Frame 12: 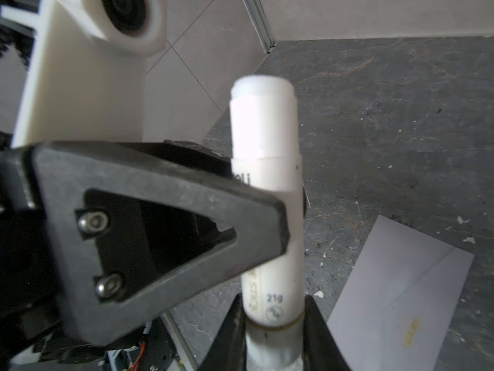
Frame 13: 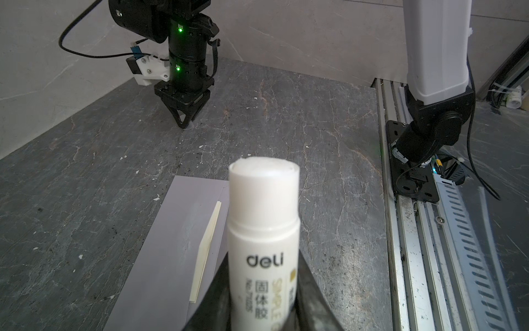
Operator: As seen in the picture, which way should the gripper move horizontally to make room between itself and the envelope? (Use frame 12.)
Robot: Left.
